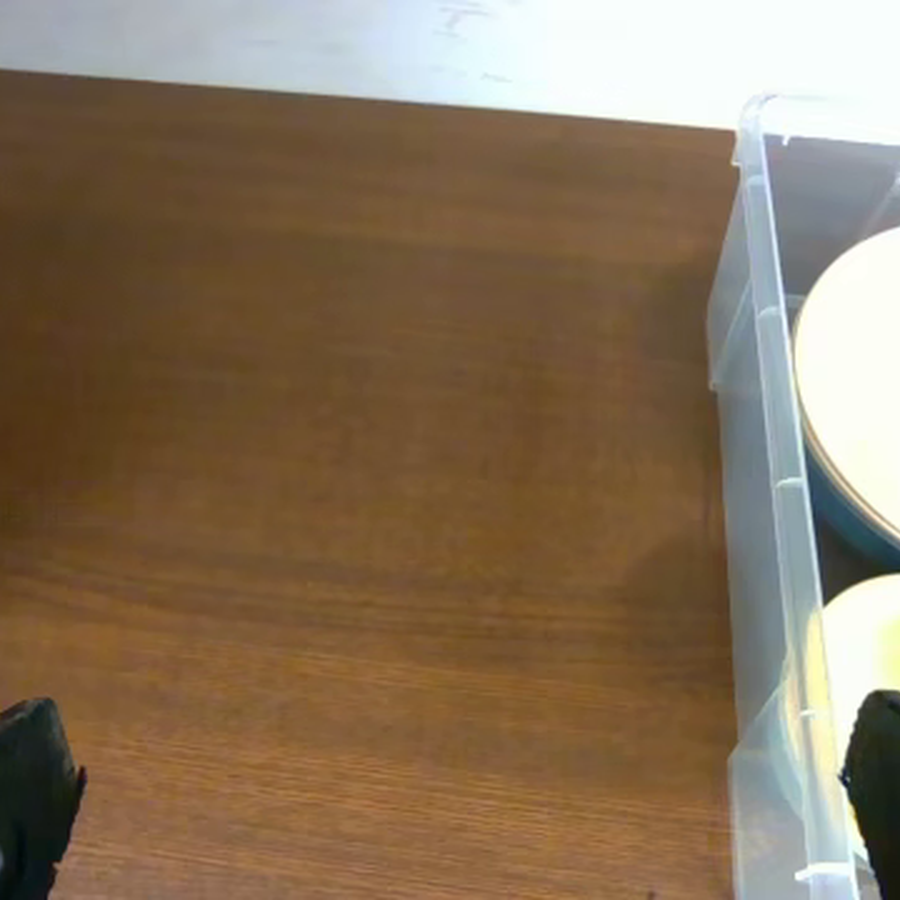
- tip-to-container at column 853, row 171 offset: 20 centimetres right; 2 centimetres up; 36 centimetres forward
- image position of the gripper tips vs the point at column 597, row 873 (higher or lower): higher
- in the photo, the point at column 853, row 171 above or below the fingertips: above
